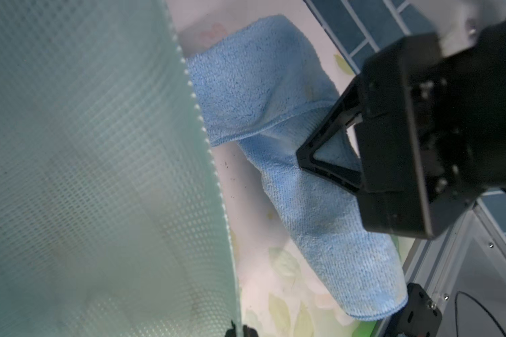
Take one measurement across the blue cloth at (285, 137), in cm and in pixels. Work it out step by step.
True span ≈ 21.0 cm
Opposite edges: (228, 35), (385, 316)
Span in pixels = √((385 - 228)² + (316 - 35)²) = 322 px
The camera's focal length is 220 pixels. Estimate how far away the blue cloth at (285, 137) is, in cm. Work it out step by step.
Distance = focal length × true span / span in pixels = 220 × 21.0 / 322 = 14.3 cm
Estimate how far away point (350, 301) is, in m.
0.165
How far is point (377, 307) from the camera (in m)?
0.159
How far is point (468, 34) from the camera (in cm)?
7.2
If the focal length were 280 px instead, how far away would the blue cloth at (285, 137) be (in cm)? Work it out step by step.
Distance = focal length × true span / span in pixels = 280 × 21.0 / 322 = 18.3 cm
